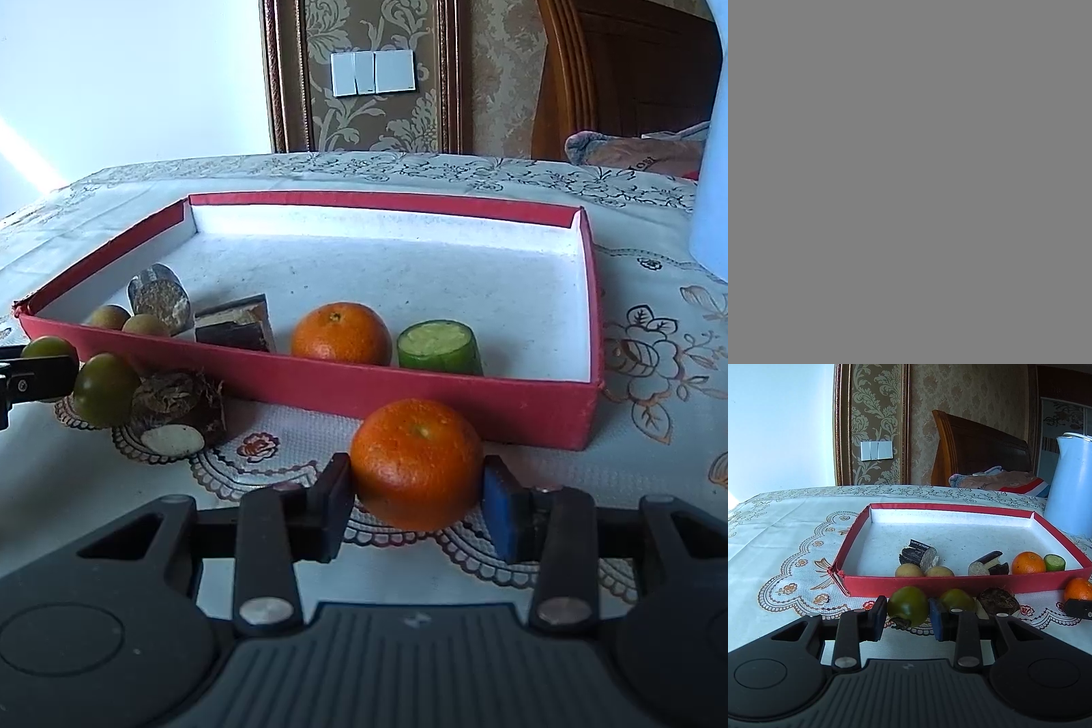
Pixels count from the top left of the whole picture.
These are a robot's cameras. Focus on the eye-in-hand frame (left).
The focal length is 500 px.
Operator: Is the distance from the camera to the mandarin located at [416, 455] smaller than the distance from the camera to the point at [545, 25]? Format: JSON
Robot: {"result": true}
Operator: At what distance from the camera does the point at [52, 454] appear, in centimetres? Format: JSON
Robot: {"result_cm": 20.5}
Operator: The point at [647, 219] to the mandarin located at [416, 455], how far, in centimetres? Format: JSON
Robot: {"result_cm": 36.9}
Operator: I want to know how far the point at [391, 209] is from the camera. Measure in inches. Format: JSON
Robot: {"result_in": 13.6}
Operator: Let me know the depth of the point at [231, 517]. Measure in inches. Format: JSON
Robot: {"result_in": 3.6}
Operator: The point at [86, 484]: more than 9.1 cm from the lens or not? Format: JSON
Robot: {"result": true}
